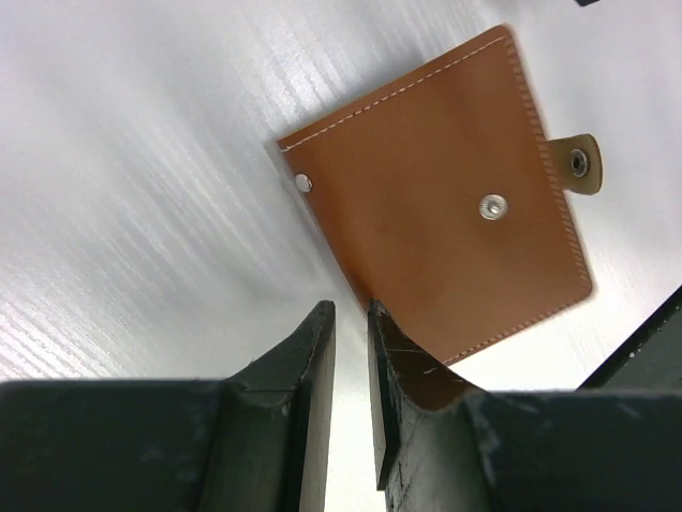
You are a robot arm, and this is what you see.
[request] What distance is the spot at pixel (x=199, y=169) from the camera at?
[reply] It's 135 mm away.
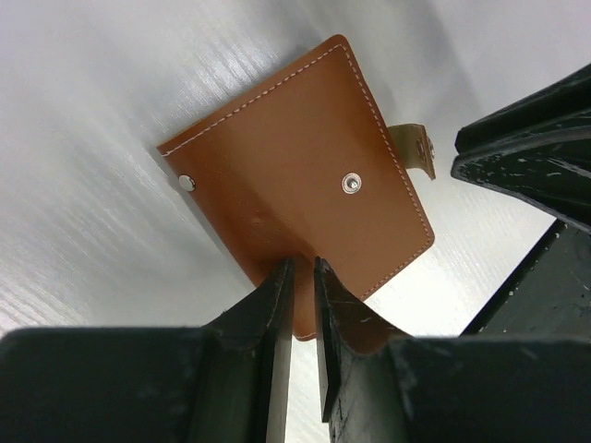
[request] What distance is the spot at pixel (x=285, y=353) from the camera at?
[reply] It's 108 mm away.
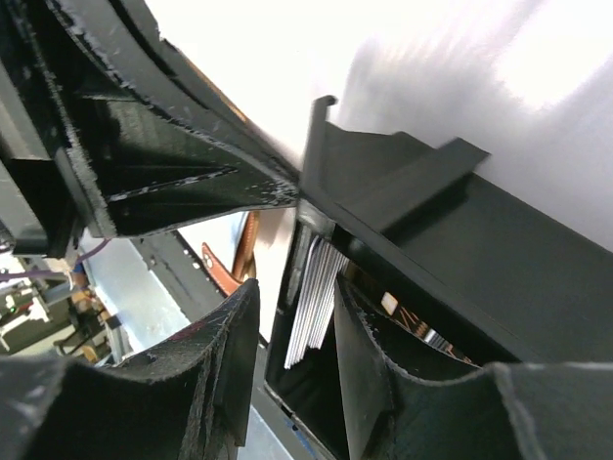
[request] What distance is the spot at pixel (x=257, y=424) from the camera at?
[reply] It's 461 mm away.
